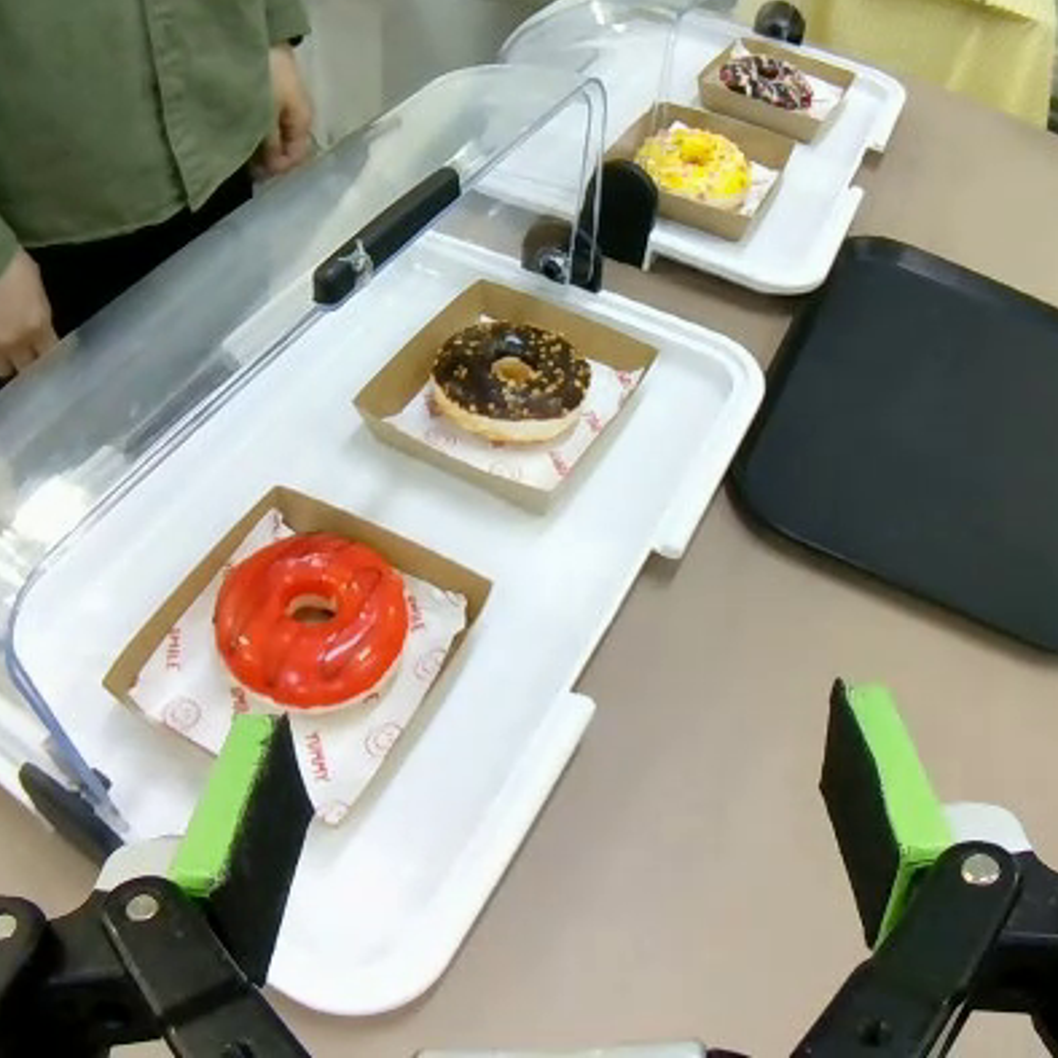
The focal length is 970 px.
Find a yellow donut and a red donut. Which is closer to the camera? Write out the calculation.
Yellow donut: at (699, 165), depth ≈ 76.3 cm
Red donut: at (323, 661), depth ≈ 42.0 cm
Comparison: 42.0 < 76.3
Answer: red donut
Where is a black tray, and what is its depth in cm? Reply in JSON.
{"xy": [938, 433], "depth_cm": 59.9}
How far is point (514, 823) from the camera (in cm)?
38.7
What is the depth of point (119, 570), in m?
0.486
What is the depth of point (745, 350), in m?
0.611
